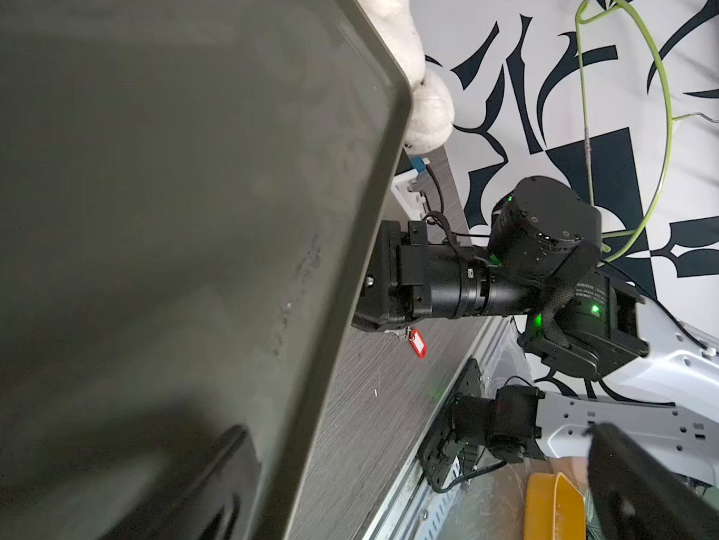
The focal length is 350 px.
viewer distance to point <639, 521>: 7.3cm
sensor-to-point <89, 118> distance: 9.0cm
measured distance point <603, 298> to point <639, 521>: 23.9cm
point <141, 509> depth: 7.6cm
